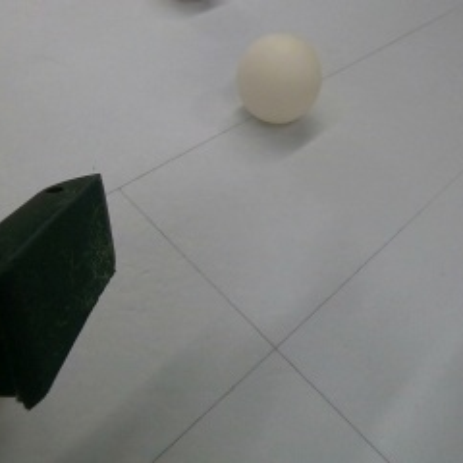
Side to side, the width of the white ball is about 0.037 m.
